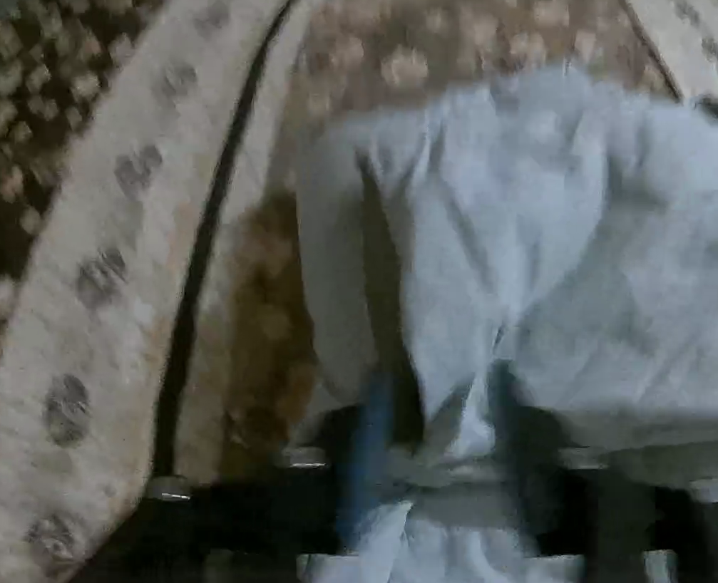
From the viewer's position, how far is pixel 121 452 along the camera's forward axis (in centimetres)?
24.0

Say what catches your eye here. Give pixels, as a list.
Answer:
- pale blue garment (617,270)

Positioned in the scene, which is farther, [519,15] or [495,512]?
[519,15]

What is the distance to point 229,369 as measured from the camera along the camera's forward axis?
26.7 cm

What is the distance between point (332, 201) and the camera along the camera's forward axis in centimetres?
23.3

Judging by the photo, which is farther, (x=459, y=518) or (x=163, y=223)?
(x=163, y=223)

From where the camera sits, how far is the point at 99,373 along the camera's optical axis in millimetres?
265

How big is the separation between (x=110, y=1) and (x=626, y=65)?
27.34 inches

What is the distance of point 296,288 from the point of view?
0.289 meters

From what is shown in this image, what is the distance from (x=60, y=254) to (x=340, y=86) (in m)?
0.283

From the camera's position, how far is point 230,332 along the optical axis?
278 mm

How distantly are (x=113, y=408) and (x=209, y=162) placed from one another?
0.201 meters

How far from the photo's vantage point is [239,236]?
310mm

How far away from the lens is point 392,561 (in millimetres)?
170

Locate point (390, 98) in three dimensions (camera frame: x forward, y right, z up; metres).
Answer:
(0.351, 0.022, 0.163)

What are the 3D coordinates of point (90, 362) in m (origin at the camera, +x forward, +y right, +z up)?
(0.269, -0.191, -0.050)

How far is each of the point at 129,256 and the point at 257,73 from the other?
0.670ft

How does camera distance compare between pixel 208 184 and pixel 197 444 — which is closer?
pixel 197 444
